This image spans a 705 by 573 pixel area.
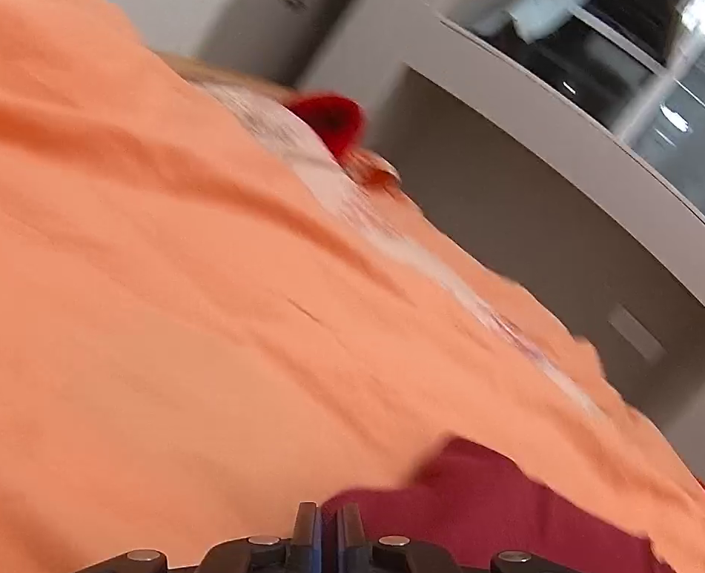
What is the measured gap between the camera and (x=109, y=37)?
1.345 feet

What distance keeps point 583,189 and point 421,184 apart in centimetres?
81.0

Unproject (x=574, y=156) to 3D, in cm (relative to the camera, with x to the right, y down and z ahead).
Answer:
(65.5, -40.6, 153.4)

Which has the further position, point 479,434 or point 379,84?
point 379,84

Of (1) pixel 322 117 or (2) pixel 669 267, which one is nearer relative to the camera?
(1) pixel 322 117

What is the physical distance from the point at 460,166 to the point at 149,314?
207.4cm

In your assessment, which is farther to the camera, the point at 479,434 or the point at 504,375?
the point at 504,375

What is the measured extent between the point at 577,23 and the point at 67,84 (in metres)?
2.339

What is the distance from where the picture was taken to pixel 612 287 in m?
1.998

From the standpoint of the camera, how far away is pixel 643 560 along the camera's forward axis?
283 mm

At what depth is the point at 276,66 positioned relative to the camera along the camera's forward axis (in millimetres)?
2047

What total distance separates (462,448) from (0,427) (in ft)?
0.710

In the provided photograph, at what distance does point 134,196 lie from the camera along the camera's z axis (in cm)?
29.7

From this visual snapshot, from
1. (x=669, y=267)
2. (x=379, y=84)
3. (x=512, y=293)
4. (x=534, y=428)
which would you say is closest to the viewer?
(x=534, y=428)

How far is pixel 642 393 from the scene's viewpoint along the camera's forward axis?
196.1 cm

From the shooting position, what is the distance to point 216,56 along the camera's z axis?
1787 millimetres

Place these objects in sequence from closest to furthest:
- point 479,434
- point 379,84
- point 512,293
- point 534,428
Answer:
point 479,434 < point 534,428 < point 512,293 < point 379,84

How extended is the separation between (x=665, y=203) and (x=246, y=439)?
159.7 cm

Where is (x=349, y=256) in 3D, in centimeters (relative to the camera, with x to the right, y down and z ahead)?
(-0.2, -2.1, 39.0)

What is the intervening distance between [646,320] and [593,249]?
1.144 feet

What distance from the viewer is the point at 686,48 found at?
71.89 inches

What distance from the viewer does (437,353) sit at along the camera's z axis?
0.354m

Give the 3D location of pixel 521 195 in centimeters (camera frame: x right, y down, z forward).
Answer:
(65.5, -37.0, 209.0)
